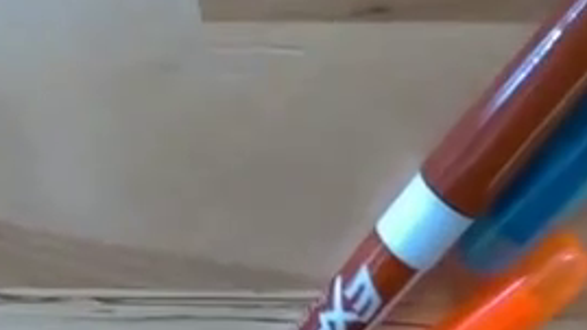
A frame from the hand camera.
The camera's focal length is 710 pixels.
1. Can you tell how far the spot at pixel (533, 105) is from the camera (centimeters)?
10.1 cm
2. Where along the depth axis is the spot at pixel (361, 197), counting from the camera (centimeters)?
11.7 cm
3. If you stretched a string from the spot at pixel (478, 49) straight to the spot at pixel (256, 123), how long would it be (centimeters)?
3.6 cm
4. What depth would a depth sensor at the camera report for the spot at pixel (66, 241) (centimeters)?
12.8 cm
5. Compute the depth of the spot at pixel (478, 49) in camera coordinates. Measure in centimeters.
10.6 cm
6. Camera-to-spot at pixel (171, 36) range (centimeters)?
11.2 cm
7. Estimate the distance from the camera to the spot at pixel (339, 22). Measure in centimeters.
10.7 cm
